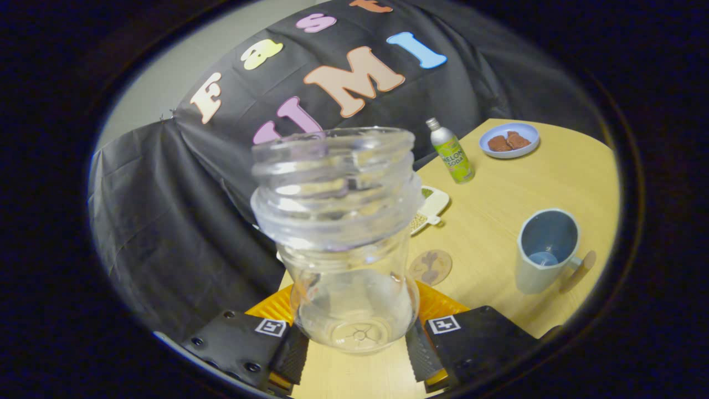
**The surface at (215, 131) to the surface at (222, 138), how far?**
I get 3.6 inches.

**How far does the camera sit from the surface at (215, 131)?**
It's 25.9 inches away.

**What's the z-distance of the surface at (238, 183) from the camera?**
Roughly 31.0 inches from the viewpoint.

